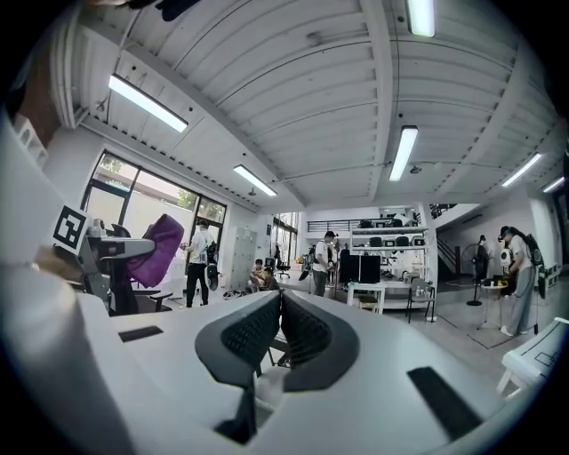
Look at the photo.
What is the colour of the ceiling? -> The ceiling is white or light grey.
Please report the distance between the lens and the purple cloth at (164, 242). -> It's 0.7 feet away.
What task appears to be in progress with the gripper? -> No clear task; the gripper holds nothing visible.
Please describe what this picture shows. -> The picture shows a fisheye view of a bright indoor workspace with several people, shelves, chairs and large windows, with the dark jaws of a gripper in the foreground.
